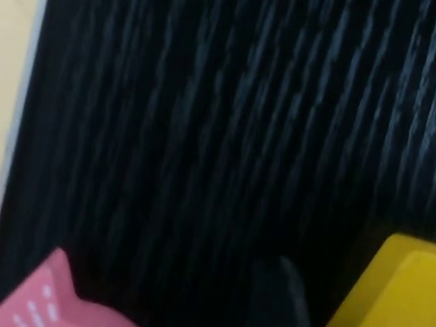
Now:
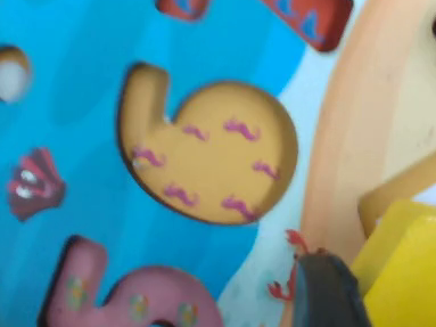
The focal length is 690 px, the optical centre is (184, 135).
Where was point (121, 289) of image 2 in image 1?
out of view
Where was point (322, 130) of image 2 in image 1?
out of view
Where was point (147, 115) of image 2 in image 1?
out of view
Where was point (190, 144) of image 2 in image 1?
out of view
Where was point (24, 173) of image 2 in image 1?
out of view
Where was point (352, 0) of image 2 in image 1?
out of view
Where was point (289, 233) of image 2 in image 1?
out of view
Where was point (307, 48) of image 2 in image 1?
out of view
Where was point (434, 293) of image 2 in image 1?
out of view
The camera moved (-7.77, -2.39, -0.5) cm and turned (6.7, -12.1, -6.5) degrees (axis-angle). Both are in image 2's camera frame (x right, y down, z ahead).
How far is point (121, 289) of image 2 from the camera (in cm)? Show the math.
In image 1: out of view, so can't triangulate
Depth by eye ≈ 13.9 cm
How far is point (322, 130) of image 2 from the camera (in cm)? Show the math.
In image 1: out of view, so can't triangulate
Depth by eye ≈ 13.1 cm
